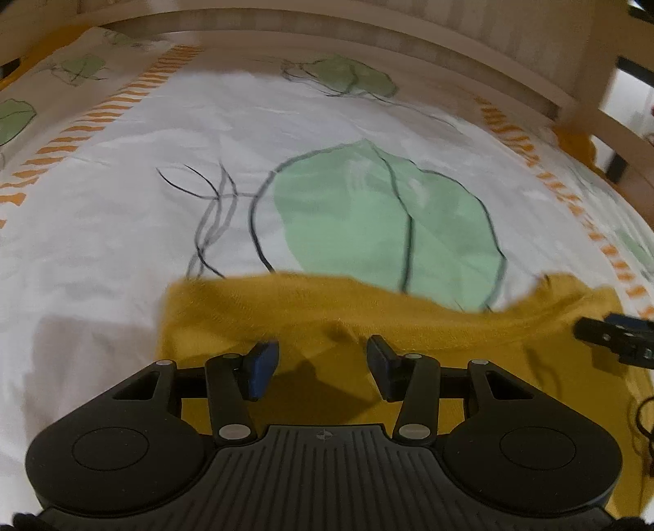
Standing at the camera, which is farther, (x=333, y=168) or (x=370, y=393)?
(x=333, y=168)

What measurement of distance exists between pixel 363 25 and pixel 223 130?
675 mm

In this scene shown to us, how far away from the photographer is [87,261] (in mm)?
165

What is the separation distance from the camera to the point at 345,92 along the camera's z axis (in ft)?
1.625

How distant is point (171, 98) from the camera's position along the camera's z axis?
0.377m

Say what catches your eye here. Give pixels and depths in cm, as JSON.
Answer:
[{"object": "mustard-yellow knitted garment", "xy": [409, 319], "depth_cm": 17.4}, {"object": "sheet", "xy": [164, 204], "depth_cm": 22.2}]

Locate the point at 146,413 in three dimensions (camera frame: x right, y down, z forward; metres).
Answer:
(-0.044, 0.035, 0.061)

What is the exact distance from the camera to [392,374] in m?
0.103

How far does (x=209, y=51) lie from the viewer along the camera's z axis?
55.6 centimetres

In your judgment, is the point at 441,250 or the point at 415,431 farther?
the point at 441,250

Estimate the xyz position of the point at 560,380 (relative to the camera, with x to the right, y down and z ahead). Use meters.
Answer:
(0.166, 0.075, 0.154)

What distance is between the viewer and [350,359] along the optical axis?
0.156 meters

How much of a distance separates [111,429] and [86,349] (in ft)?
0.358

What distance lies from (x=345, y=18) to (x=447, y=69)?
13.64 inches

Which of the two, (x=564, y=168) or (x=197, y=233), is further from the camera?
(x=564, y=168)

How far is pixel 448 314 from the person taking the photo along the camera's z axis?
0.600 feet

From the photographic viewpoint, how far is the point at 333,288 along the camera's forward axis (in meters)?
0.191

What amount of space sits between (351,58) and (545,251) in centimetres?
69.7
